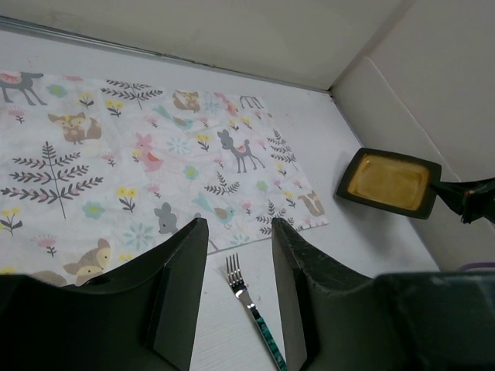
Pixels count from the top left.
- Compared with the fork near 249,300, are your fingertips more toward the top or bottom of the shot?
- top
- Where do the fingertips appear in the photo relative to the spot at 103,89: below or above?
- below
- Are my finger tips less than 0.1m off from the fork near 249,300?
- no
